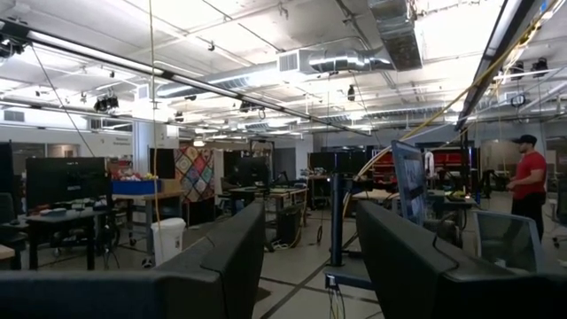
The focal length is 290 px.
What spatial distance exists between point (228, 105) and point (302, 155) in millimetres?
1818

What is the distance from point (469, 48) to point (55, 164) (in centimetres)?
492.6

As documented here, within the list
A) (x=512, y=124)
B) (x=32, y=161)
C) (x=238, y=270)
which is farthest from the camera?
(x=512, y=124)

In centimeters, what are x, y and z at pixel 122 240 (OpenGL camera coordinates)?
(-284.0, -136.2, -495.3)

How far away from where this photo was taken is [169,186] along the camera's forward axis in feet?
15.178

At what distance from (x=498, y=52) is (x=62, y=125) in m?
6.156

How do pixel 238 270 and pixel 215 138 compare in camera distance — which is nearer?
pixel 238 270

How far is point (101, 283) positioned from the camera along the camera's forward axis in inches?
1.38

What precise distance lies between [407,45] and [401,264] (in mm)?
3677

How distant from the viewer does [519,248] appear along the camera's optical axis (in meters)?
2.084

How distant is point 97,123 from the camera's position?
521.6 cm

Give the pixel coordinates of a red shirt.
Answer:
(532, 166)

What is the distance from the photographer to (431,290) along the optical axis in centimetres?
6.1

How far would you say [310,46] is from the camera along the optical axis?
13.280ft

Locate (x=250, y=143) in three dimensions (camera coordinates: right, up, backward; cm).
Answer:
(-72.6, 37.0, -584.2)

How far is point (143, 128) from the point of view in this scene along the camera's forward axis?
5339 mm

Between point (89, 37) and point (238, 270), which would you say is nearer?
point (238, 270)

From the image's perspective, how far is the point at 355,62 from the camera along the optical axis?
377.7 centimetres
